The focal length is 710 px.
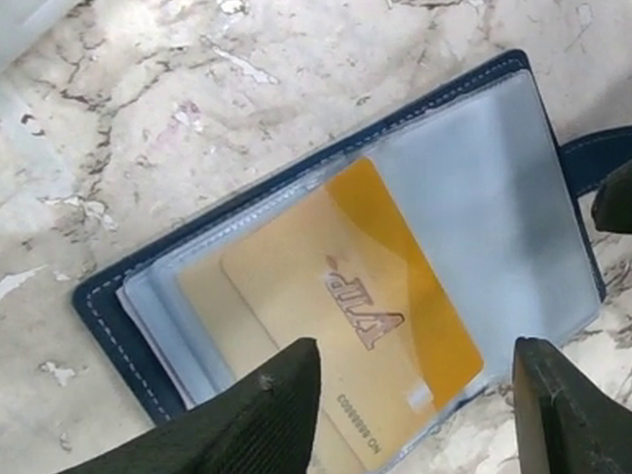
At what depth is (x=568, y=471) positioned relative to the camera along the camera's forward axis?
0.078m

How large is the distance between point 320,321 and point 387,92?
0.243ft

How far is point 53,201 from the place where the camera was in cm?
19.4

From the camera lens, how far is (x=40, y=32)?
160 millimetres

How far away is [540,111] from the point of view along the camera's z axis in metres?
0.236

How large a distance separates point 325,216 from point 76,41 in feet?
0.251

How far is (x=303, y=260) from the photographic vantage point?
0.209 metres

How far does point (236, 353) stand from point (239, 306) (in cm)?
1.3

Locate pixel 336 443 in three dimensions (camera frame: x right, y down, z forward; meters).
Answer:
(0.007, 0.063, 0.218)

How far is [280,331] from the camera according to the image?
0.680 ft

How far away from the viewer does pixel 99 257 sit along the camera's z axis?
7.87 inches

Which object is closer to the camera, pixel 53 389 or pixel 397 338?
pixel 53 389

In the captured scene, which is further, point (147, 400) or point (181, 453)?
point (147, 400)

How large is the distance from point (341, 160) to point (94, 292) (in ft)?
0.246

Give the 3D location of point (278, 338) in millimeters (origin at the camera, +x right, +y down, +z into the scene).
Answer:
(-10, 29, 208)

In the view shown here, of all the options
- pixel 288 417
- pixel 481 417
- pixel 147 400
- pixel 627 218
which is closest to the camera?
pixel 288 417

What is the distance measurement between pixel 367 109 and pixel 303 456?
12.7 cm

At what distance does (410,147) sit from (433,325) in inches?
2.28

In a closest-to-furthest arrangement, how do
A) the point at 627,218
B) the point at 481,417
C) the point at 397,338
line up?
1. the point at 627,218
2. the point at 397,338
3. the point at 481,417

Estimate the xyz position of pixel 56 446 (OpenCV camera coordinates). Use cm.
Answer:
(-6.7, 5.6, 20.1)

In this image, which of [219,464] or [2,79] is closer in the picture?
[219,464]

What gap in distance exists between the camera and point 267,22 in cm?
20.9

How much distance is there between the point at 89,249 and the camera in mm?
199
